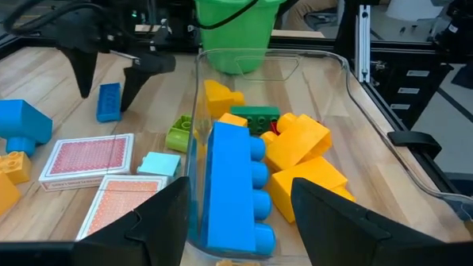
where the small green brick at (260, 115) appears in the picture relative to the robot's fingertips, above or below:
Above
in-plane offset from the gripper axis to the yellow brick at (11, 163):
23.8 cm left / 5.8 cm down
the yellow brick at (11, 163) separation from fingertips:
28.9 cm
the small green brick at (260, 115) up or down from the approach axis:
Down
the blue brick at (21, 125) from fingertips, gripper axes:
23.4 cm left / 2.1 cm down / 17.8 cm forward
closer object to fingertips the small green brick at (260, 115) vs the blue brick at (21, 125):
The small green brick
